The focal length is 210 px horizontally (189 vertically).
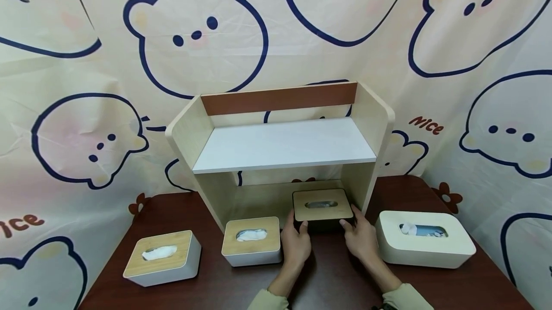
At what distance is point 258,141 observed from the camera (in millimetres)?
526

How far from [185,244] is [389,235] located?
0.486 meters

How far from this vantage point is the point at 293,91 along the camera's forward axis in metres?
0.504

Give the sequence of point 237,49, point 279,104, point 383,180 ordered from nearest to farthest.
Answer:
point 237,49
point 279,104
point 383,180

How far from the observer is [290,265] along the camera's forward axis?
42.8 cm

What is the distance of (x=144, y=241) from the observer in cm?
51.7

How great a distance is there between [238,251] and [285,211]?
19.3 cm

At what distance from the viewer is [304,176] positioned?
2.422 ft

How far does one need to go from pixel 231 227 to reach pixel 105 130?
439 millimetres

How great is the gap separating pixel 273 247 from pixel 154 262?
0.275 m

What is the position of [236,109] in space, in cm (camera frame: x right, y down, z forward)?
(-11.6, -13.2, 53.2)

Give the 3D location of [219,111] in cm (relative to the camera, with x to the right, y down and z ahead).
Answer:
(-16.1, -12.7, 53.5)

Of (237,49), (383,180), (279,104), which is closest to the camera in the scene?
(237,49)

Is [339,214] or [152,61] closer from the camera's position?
[152,61]

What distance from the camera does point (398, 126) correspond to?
1.992 ft

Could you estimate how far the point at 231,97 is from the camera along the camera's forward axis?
51.2 cm

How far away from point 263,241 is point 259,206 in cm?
17.4

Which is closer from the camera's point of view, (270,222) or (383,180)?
(270,222)

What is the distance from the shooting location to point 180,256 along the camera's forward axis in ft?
1.578

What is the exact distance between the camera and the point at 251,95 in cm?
51.1

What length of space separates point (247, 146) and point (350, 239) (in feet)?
1.119

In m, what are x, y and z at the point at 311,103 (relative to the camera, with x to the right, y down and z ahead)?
(0.078, -0.146, 0.525)
